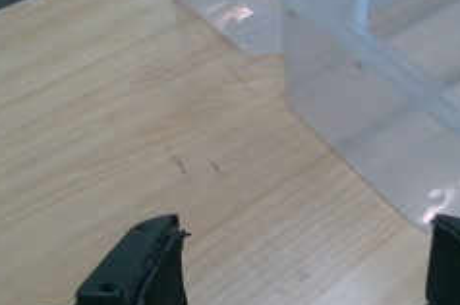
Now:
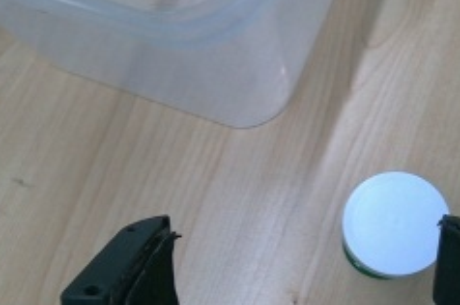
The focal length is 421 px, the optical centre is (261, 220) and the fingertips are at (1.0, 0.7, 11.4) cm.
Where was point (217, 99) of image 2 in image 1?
[409, 194]
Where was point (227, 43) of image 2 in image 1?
out of view
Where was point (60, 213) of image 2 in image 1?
[235, 205]
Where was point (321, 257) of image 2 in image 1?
out of view
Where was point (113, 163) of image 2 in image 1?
[298, 194]
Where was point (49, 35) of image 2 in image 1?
[308, 81]
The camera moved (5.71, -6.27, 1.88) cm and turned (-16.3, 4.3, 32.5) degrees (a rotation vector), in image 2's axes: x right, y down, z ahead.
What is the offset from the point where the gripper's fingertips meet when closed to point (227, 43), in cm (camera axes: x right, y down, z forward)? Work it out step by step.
Match in image 1: out of view, so can't triangulate
Estimated depth ~ 15.3 cm
Right of the camera = (x - centre x) * depth / focal length = (227 - 261) * 15.3 / 421 = -1.2 cm
Down from the camera = (y - centre y) * depth / focal length = (43 - 220) * 15.3 / 421 = -6.4 cm
From the fingertips = (right, down, depth) - fingertips = (-1.2, -6.4, 15.3) - (1.0, 0.7, 11.4) = (-2.2, -7.1, 3.9) cm
If I closed now, would that point be between the fingertips? no
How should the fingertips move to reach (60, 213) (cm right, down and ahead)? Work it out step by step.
Match in image 1: (235, 205)
Lens distortion: small
With the camera's turn undone = (235, 205) rotated by (16.3, -4.3, -32.5) degrees = (164, 113)
Disparity in x = 164 - 60 = 104 px
Pixels from centre = 164 - 261 = -97 px
Depth = (focal length * move right - pixels from centre * move ahead) / disparity = (421 * 5.71 - (-97) * 1.88) / 104 = (2403.91 - (-182.36)) / 104 = 2586.27 / 104 = 24.9 cm
Right of the camera = (x - centre x) * depth / focal length = (60 - 261) * 24.9 / 421 = -11.9 cm
Down from the camera = (y - centre y) * depth / focal length = (213 - 220) * 24.9 / 421 = -0.4 cm
From the fingertips = (right, down, depth) - fingertips = (-11.9, -0.4, 24.9) - (1.0, 0.7, 11.4) = (-12.9, -1.1, 13.5) cm
If I closed now, would that point be between the fingertips? no
